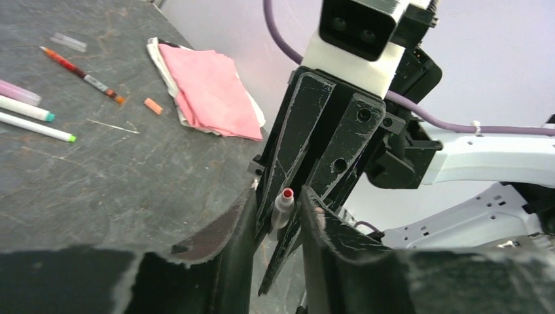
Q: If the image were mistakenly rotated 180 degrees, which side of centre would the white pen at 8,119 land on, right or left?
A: Right.
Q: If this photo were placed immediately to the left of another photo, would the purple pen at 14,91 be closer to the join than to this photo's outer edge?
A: No.
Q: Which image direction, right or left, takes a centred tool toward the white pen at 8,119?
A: Left.
